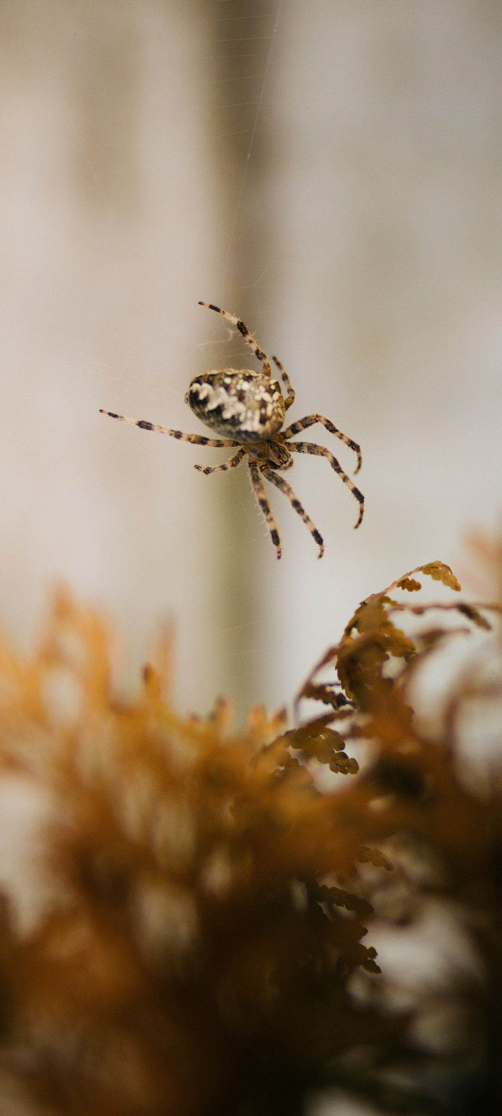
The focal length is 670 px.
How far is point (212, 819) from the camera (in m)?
0.045
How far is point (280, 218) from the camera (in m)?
0.091
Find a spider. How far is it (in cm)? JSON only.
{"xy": [254, 428], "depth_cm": 6.2}
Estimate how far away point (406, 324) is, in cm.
8.9
